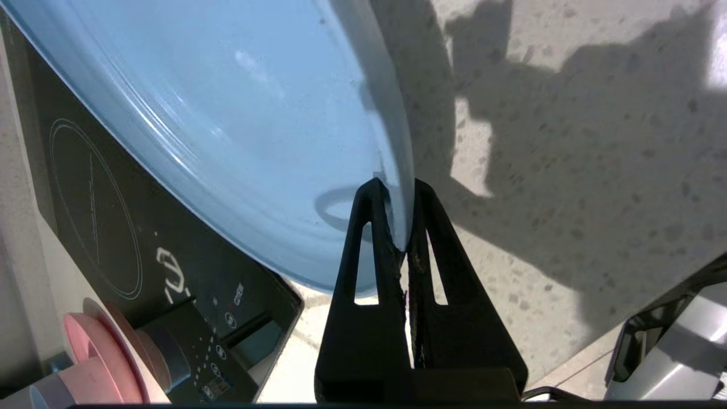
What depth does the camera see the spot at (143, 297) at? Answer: 399 mm
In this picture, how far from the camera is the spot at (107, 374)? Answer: 529 mm
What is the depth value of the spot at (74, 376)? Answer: 542 mm
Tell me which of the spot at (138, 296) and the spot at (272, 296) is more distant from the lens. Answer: the spot at (138, 296)
